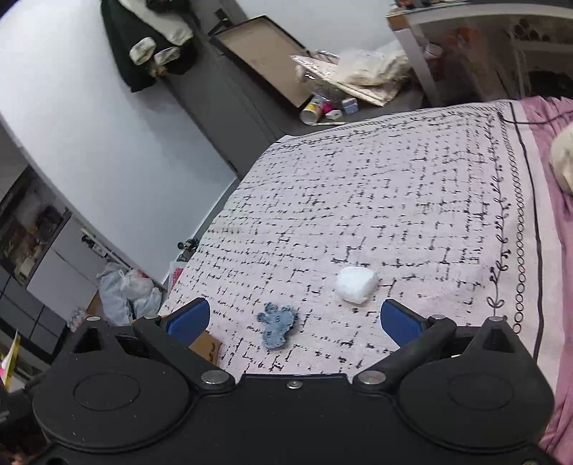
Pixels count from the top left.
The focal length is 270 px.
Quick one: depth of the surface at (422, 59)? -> approximately 48.5 cm
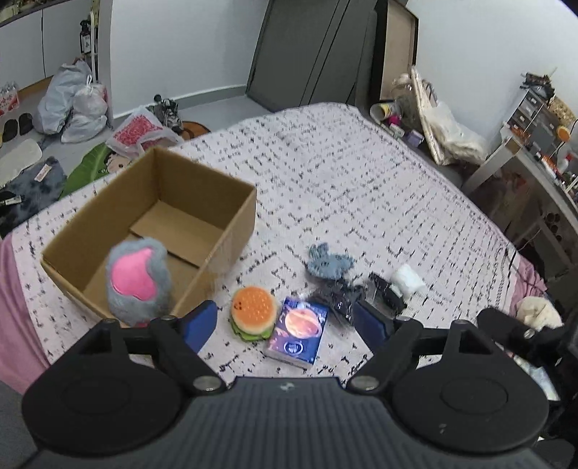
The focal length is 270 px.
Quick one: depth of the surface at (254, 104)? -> approximately 156.0 cm
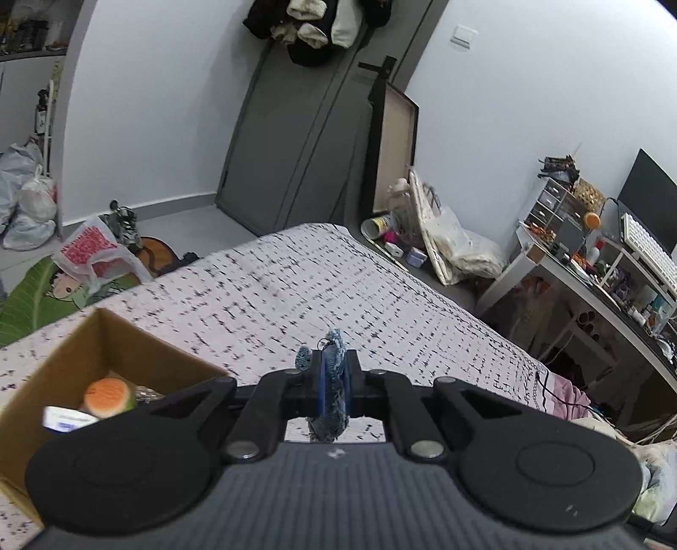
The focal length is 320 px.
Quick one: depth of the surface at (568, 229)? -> approximately 59.5 cm
